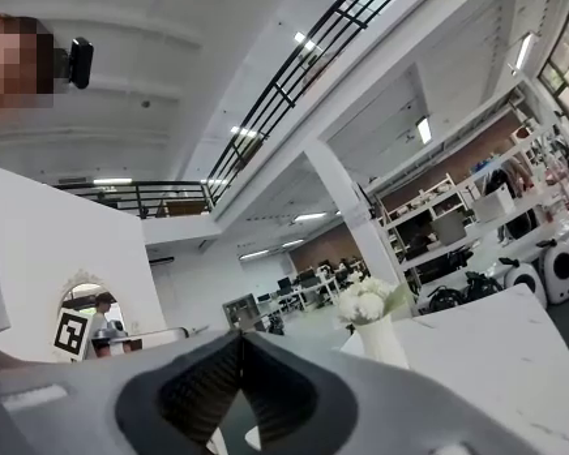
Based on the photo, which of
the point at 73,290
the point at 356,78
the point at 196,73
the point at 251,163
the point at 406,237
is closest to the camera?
the point at 73,290

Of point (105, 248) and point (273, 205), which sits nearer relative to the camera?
point (105, 248)

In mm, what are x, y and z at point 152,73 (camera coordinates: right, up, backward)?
(-2743, 3568, -3133)

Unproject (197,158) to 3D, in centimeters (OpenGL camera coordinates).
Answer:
(-286.1, 240.8, -606.3)

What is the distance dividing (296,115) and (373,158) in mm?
2325

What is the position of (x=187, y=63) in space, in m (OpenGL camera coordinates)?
(-1.990, 3.835, -3.399)

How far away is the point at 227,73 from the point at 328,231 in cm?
514.9

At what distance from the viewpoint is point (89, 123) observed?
120.02 inches

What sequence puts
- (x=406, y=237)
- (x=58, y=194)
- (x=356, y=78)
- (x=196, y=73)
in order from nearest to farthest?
(x=58, y=194) < (x=356, y=78) < (x=196, y=73) < (x=406, y=237)

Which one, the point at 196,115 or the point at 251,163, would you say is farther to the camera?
the point at 196,115

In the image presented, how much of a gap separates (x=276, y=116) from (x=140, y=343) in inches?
137.02

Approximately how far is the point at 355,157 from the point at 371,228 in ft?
7.247

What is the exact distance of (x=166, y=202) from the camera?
3513 millimetres

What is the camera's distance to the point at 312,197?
15.338 feet

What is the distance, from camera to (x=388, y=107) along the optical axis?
8.648 feet

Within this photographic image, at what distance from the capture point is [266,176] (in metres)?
2.778

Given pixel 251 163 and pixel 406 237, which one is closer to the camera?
pixel 251 163

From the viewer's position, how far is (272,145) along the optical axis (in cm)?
253.8

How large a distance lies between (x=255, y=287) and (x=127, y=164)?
5.555 meters

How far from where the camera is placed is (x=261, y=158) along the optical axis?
105.75 inches

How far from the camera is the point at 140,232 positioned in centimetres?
138.1

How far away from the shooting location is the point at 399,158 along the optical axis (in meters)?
3.875

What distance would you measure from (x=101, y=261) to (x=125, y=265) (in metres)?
0.195
